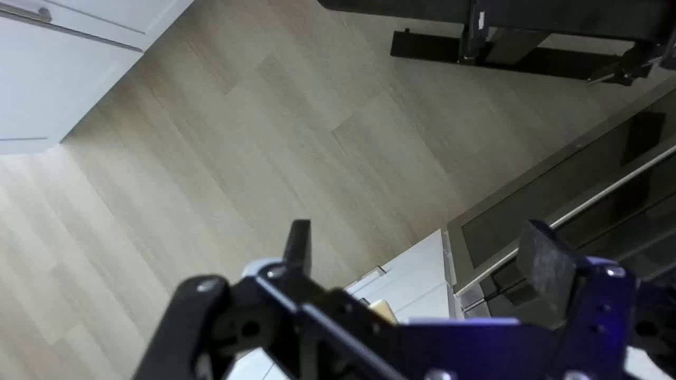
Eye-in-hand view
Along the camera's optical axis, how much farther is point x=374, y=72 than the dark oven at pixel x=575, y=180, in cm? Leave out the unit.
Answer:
51.7
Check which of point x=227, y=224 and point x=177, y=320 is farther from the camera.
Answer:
point x=227, y=224
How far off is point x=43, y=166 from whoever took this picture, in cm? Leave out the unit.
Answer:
160.5
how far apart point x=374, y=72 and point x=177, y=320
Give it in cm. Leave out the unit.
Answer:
123.7
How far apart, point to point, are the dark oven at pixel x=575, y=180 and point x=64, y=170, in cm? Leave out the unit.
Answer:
178.9
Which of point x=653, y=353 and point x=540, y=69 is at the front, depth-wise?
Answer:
point x=653, y=353
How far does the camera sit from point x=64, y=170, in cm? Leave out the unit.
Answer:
158.4
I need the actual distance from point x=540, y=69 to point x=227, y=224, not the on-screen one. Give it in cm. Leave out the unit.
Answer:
114.1
